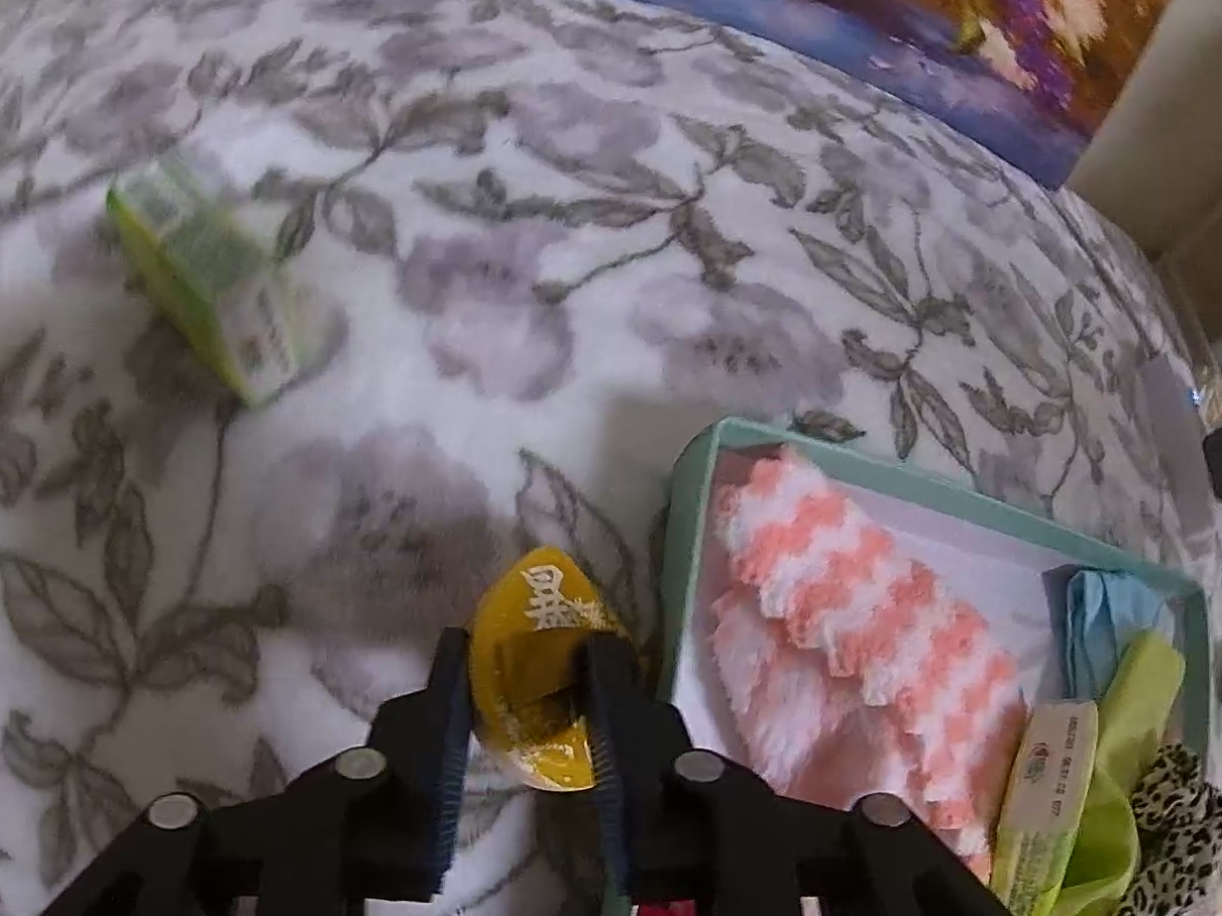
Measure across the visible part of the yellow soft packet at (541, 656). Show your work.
True size ≈ 4.7 cm
Edge pixels: (520, 773), (561, 550)
Apparent size = √((561 − 520)² + (773 − 550)²) = 227 px
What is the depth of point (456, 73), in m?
0.23
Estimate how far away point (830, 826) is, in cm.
6.1
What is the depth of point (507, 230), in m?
0.19
